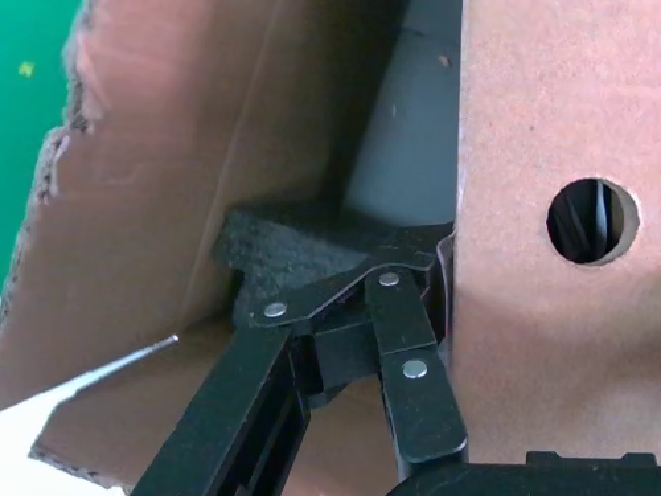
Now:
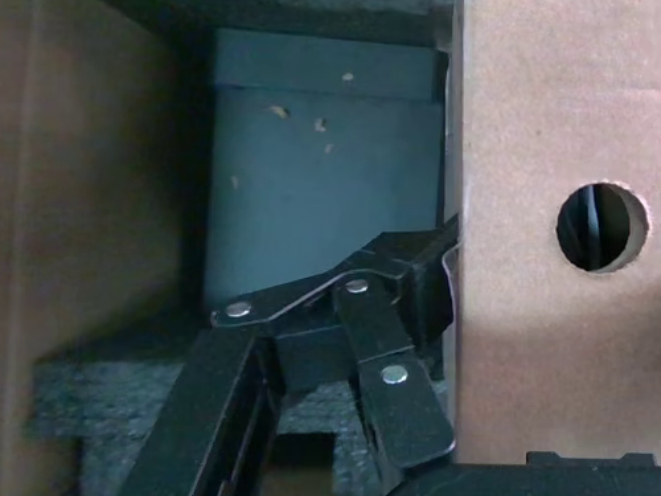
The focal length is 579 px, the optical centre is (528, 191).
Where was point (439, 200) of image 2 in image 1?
hidden
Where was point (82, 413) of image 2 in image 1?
[249, 255]
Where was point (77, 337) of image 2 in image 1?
[255, 198]
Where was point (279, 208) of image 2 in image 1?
[422, 142]
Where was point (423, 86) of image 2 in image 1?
hidden
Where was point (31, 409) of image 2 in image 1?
[217, 240]
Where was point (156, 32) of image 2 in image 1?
out of view
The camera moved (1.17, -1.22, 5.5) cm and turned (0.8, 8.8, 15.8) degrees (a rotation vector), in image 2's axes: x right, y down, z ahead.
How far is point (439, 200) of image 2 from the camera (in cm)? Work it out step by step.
Match in image 1: hidden, so can't triangulate
Estimated depth ≈ 45.6 cm
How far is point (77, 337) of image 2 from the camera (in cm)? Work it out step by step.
Match in image 1: (255, 198)
Lens distortion: too large to triangulate
Estimated depth ≈ 34.5 cm
